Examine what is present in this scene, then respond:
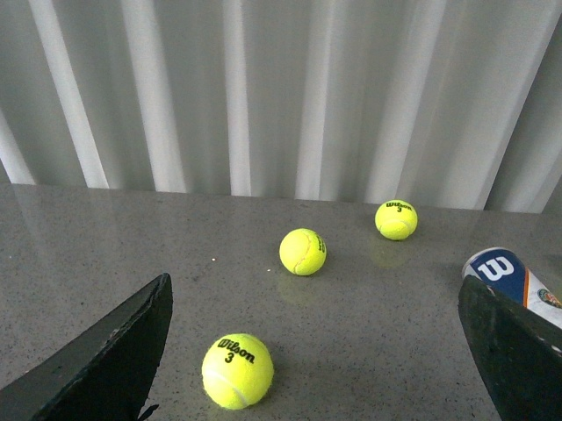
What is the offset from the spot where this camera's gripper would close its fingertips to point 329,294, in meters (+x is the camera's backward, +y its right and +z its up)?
(-0.381, 0.059, -0.087)

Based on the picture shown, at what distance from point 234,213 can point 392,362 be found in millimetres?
378

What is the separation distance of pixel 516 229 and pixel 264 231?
487mm

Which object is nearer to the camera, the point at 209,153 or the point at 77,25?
the point at 77,25

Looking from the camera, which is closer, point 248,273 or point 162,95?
point 248,273

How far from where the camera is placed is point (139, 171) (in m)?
0.730

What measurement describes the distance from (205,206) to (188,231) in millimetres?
90

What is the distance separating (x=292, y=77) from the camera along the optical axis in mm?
605

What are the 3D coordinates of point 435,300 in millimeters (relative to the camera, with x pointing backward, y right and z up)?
(-484, 215, -118)

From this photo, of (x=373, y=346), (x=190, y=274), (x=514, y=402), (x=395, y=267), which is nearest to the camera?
(x=514, y=402)

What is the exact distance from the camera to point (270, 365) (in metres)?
0.339

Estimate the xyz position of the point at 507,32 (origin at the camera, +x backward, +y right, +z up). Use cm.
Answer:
(-54.2, 35.5, 28.6)

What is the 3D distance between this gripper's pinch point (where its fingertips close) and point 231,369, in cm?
24.7

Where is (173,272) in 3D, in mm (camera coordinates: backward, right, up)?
(-502, -154, -81)

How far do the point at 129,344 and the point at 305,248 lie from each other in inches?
15.93

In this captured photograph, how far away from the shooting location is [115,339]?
7.2 cm

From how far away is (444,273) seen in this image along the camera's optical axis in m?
0.537

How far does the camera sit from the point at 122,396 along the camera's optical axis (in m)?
0.075

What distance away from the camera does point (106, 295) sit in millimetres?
457

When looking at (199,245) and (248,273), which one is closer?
(248,273)

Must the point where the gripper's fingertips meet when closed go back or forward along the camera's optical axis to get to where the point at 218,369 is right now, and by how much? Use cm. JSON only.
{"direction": "forward", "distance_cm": 21.3}

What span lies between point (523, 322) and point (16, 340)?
485 mm

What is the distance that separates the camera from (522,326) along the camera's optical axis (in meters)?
0.077

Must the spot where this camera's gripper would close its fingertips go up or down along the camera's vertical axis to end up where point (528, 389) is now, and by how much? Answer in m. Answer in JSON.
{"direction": "down", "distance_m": 0.017}

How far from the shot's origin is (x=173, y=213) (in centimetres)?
64.4

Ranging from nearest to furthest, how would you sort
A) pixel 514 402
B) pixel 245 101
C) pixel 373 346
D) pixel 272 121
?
pixel 514 402
pixel 373 346
pixel 245 101
pixel 272 121

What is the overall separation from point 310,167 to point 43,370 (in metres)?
0.637
